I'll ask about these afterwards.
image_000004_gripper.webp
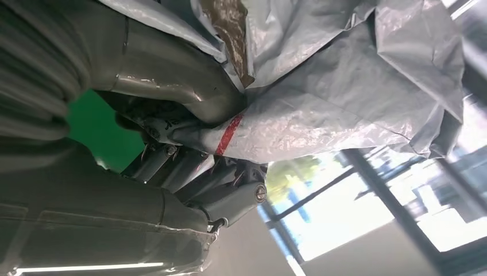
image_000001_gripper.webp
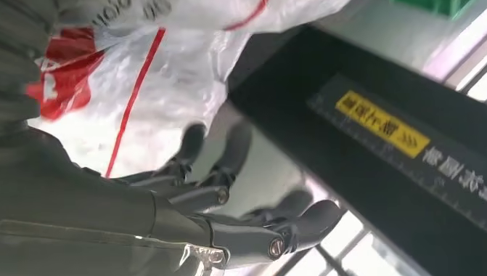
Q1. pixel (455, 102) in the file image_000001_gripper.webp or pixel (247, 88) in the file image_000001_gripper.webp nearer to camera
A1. pixel (455, 102) in the file image_000001_gripper.webp

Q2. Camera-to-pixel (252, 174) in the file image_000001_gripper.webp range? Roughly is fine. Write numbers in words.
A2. two feet

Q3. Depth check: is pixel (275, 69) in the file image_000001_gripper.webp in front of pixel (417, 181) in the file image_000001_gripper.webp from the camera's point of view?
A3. no

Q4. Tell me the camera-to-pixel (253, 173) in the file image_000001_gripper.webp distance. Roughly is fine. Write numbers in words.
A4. two feet

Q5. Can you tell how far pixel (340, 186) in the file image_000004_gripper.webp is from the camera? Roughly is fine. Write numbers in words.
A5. nine feet

